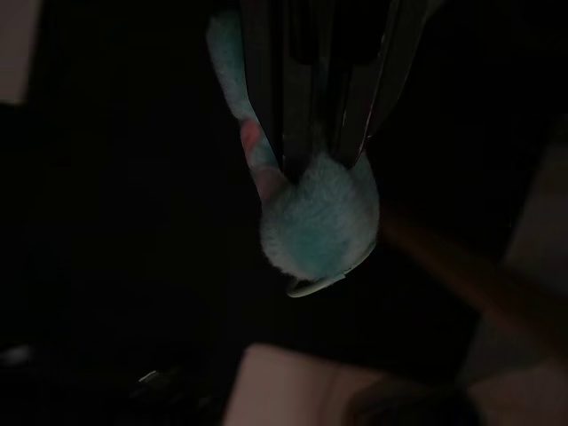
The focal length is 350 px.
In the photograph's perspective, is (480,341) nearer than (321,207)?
No

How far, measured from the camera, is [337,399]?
2.639 feet

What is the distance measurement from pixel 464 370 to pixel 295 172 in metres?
0.918

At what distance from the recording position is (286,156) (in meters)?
0.089

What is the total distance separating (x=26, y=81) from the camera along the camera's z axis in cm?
55.8

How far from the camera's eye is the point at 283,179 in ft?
0.305

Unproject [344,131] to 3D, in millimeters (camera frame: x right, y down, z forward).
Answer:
(15, -21, 85)

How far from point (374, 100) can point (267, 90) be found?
0.079ft

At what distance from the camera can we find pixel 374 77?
7.5cm

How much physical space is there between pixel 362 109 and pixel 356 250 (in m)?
0.036

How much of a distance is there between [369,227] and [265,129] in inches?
1.50

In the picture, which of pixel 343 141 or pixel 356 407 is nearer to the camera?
pixel 343 141

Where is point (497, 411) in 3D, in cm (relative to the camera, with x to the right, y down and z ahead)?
(52.3, 47.3, 85.6)

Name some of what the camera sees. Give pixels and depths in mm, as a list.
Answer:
- fluffy pale-blue keychain [319, 223]: 86 mm

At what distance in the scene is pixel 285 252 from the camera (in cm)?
8.8

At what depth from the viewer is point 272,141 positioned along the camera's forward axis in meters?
0.088

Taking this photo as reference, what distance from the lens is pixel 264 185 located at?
0.096m
